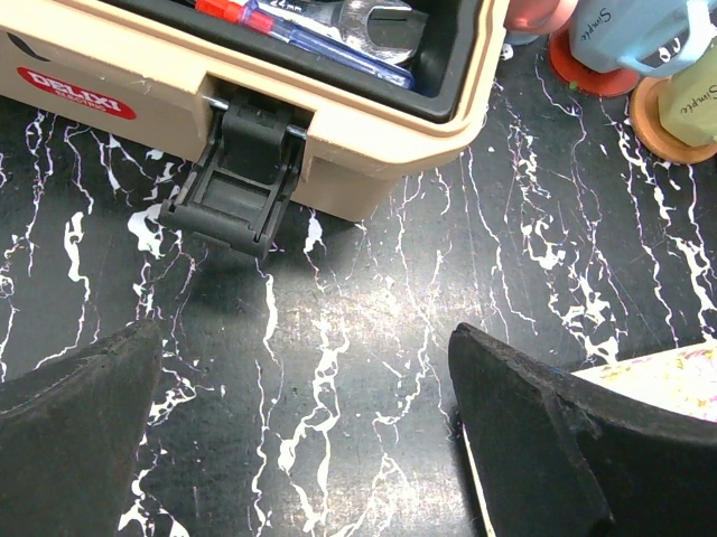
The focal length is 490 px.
- Is it at most 50 centimetres in a straight line from the gripper's fingertips to the blue cup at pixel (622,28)?
- yes
- are the fingers sitting to the right of the red coaster at pixel (602,84)?
- no
